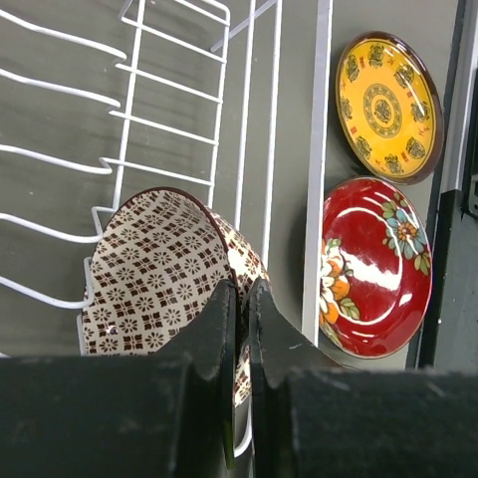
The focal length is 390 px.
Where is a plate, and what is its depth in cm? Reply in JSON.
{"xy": [387, 100], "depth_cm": 39.0}
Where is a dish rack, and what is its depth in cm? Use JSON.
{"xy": [123, 62], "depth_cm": 26.0}
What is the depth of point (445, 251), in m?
0.424
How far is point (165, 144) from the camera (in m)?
0.271
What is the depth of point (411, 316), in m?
0.362
